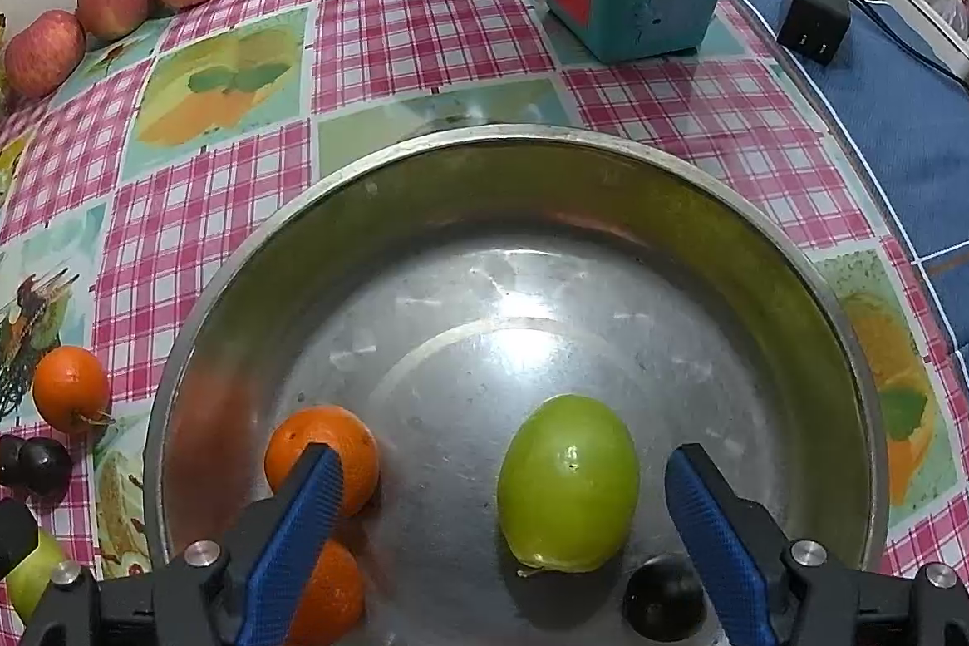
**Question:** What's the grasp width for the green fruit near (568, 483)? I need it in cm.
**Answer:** Approx. 3.9 centimetres.

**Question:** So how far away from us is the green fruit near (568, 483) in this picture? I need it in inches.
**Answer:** Approx. 4.9 inches.

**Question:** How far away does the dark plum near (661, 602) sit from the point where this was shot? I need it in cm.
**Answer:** Approx. 12.3 centimetres.

